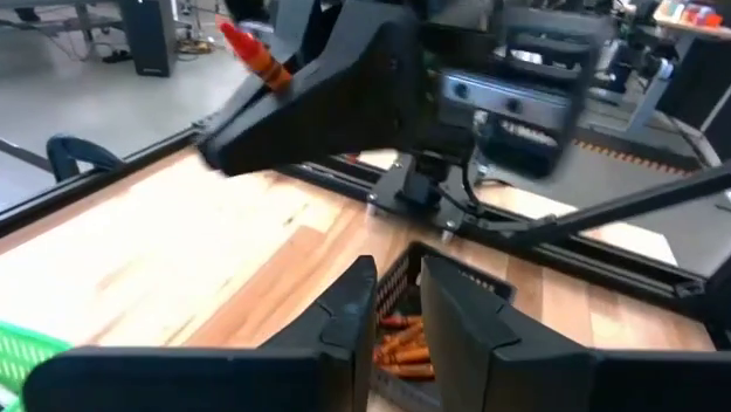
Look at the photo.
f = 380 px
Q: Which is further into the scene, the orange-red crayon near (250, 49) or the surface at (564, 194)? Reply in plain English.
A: When the orange-red crayon near (250, 49) and the surface at (564, 194) are compared by camera distance, the farther is the surface at (564, 194).
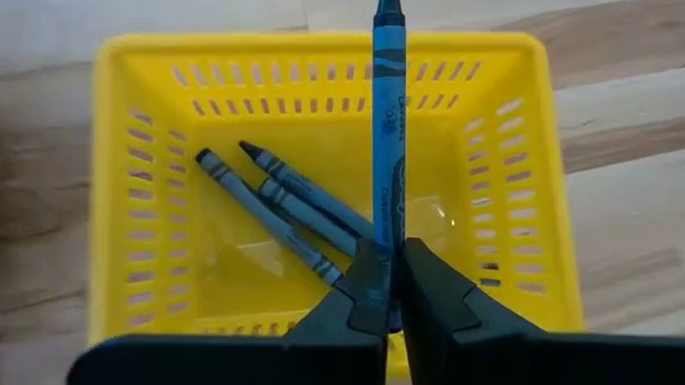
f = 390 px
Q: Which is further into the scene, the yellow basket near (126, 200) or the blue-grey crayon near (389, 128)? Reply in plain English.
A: When the yellow basket near (126, 200) and the blue-grey crayon near (389, 128) are compared by camera distance, the farther is the yellow basket.
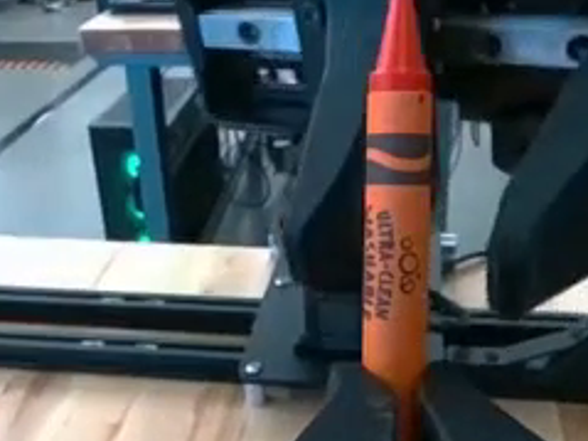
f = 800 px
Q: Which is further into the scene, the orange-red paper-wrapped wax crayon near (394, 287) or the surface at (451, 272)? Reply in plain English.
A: When the orange-red paper-wrapped wax crayon near (394, 287) and the surface at (451, 272) are compared by camera distance, the farther is the surface at (451, 272).
